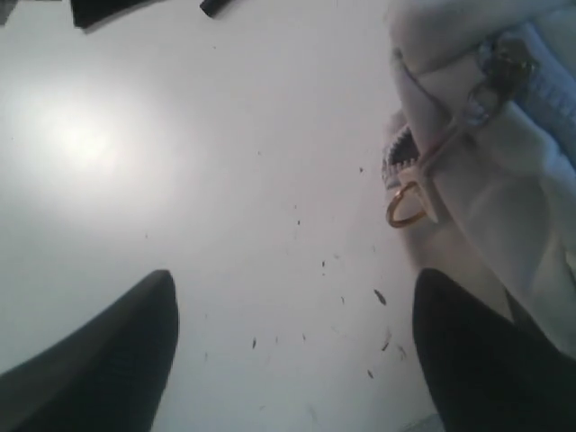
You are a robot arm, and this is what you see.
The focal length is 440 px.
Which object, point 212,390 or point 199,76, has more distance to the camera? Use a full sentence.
Between point 212,390 and point 199,76, the one lying at greater depth is point 199,76.
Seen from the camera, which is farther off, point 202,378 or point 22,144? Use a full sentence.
In this photo, of point 202,378 and point 22,144, the more distant one is point 22,144.
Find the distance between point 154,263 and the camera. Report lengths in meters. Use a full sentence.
Relative to the camera, point 154,263 sits at a depth of 0.336m.
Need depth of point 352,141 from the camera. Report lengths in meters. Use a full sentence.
Point 352,141 has a depth from the camera of 0.288m.
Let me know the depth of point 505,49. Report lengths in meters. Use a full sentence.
Measured from the camera, point 505,49 is 0.116m away.
